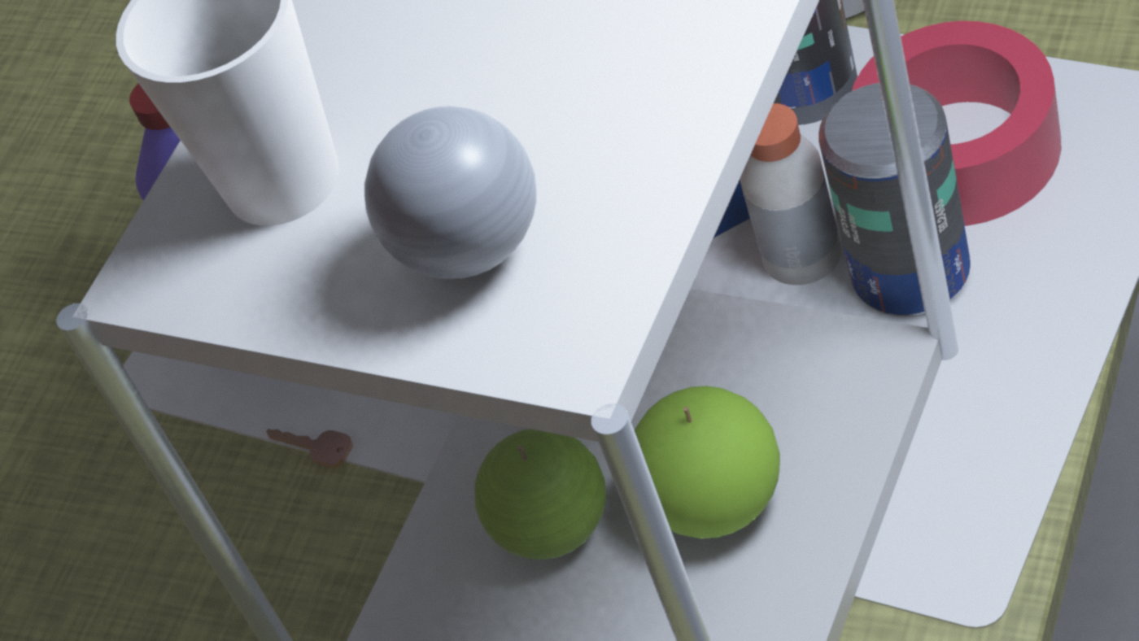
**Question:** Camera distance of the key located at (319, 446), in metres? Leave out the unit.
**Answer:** 1.35

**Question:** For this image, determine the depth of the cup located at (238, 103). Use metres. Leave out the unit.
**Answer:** 0.93

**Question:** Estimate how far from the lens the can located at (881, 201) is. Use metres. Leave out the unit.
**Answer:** 1.24

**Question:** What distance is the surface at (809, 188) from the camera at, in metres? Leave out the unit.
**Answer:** 1.30

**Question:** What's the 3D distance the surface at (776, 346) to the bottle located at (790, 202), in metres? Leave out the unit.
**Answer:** 0.08

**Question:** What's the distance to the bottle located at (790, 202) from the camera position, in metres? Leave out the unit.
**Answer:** 1.30

